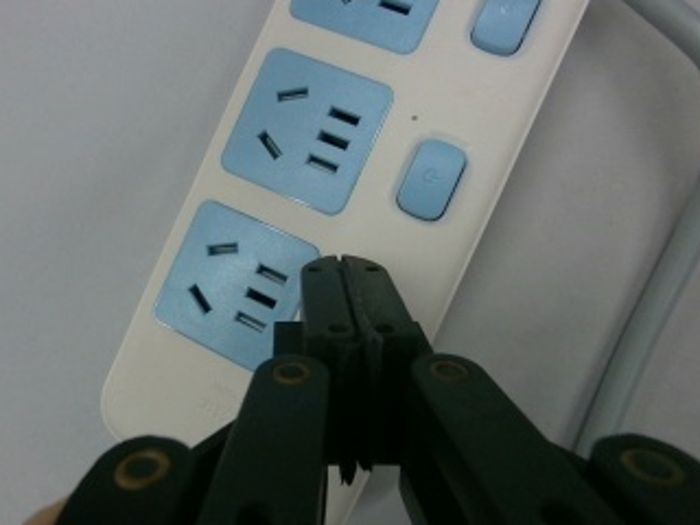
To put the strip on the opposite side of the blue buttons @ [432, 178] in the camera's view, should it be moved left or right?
right

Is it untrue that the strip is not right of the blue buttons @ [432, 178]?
no

